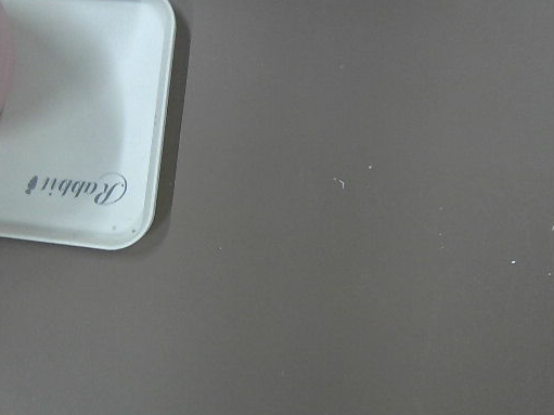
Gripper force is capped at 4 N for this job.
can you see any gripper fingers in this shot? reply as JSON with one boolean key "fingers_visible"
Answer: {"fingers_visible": false}
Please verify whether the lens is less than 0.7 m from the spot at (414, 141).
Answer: Yes.
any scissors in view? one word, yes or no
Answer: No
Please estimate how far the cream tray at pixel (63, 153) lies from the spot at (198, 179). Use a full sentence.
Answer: The straight-line distance between the cream tray at pixel (63, 153) and the spot at (198, 179) is 0.114 m.
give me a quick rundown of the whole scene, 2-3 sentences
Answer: A whitish tray with rounded corners and upside-down "Rabbit" lettering is in the upper left, cut off by the frame. Part of something pink shows at the left edge, over the tray. The rest is a plain dark grey-brown surface with a few small white specks.
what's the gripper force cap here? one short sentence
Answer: The gripper force cap is 4 N.
